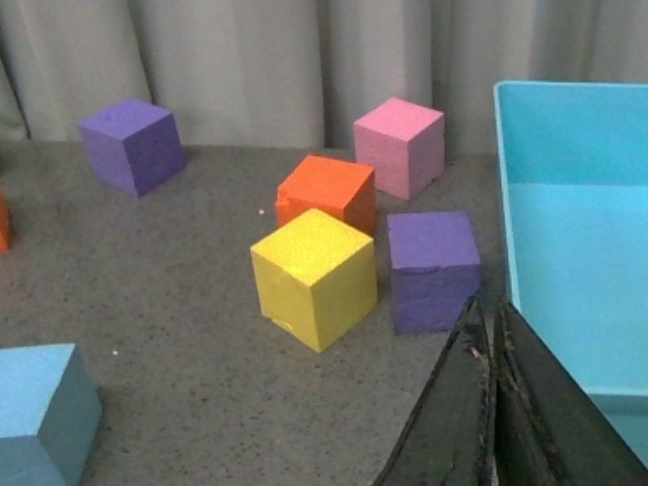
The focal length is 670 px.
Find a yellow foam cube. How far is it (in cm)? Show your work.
Position in the image: (315, 266)
Opposite edges: (278, 231), (355, 322)
Size in pixels = sqrt((355 - 278)**2 + (322 - 231)**2) = 119 px
Actual size ~ 8.2 cm
Distance = focal length * actual size / size in pixels = 670 * 8.2 / 119 = 46.2 cm
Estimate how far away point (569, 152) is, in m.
0.602
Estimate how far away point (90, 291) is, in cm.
50.1
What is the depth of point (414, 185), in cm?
59.9
